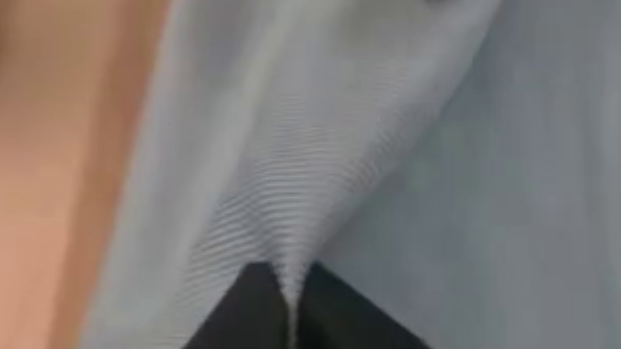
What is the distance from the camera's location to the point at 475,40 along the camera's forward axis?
0.524ft

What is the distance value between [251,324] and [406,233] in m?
0.071

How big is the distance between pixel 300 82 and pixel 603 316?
0.074 meters

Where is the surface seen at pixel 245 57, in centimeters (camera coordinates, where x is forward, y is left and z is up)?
(16.1, 1.6, 2.8)

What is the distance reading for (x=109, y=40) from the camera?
0.173 m

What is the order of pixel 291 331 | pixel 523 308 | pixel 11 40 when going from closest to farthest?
pixel 291 331 < pixel 523 308 < pixel 11 40

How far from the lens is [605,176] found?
0.479ft

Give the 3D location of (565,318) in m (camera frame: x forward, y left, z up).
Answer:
(0.137, -0.047, -0.027)

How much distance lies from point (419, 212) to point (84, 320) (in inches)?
3.01

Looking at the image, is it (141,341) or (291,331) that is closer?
(291,331)

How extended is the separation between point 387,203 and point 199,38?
0.203ft

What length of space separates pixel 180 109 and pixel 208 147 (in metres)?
0.013

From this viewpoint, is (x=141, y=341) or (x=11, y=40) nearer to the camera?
(x=141, y=341)

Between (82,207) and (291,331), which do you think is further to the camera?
(82,207)

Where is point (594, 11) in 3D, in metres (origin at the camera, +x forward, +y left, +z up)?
(0.160, -0.062, 0.036)

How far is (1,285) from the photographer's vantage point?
0.151 metres

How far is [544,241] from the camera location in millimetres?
142

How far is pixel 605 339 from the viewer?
13.5cm

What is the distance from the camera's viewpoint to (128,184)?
15.5 centimetres

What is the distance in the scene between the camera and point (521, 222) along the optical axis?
0.144 meters

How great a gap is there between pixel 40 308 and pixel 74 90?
5.6cm

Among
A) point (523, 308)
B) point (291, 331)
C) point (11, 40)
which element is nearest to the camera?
point (291, 331)

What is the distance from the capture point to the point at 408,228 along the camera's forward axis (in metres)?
0.146
